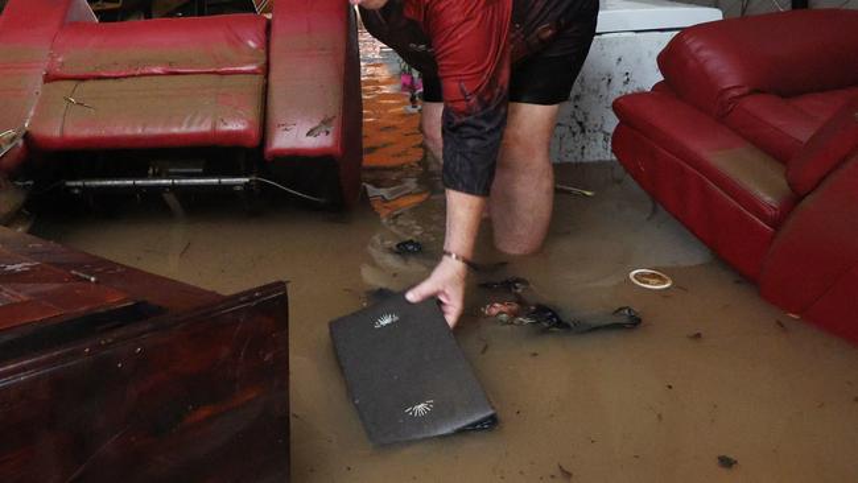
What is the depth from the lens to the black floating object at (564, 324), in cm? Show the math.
Opposite edges: (521, 317), (642, 321)
Actual size across the view ≈ 26.9 cm
Apparent size = √((642 - 521)² + (321 - 317)²) = 121 px
Focal length ≈ 700 px
Depth = focal length × actual size / apparent size = 700 × 26.9 / 121 = 155.6 cm
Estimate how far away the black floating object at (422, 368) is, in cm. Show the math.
Opposite edges: (381, 298), (442, 436)
Actual size across the view ≈ 27.4 cm
Apparent size = √((442 - 381)² + (436 - 298)²) = 151 px
Depth = focal length × actual size / apparent size = 700 × 27.4 / 151 = 127.0 cm
